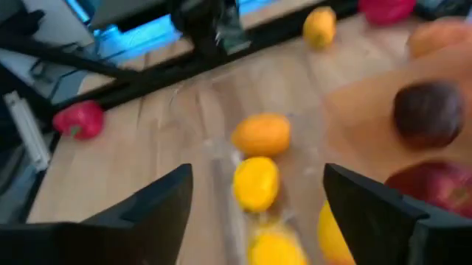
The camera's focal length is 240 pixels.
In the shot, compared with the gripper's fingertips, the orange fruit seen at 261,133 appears higher.
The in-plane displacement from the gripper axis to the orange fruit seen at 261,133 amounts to 14 millimeters to the right and 46 millimeters down.
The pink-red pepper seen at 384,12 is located 435 millimeters from the end effector's fingertips.
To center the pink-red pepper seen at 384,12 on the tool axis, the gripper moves 231 millimeters to the right and 107 millimeters up.
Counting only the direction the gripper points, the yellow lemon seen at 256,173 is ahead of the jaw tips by 138 millimeters.
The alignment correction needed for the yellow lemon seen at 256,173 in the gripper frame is 7 millimeters to the right and 78 millimeters down.
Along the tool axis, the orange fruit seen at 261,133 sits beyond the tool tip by 178 millimeters.
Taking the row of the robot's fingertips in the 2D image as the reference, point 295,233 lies below it.
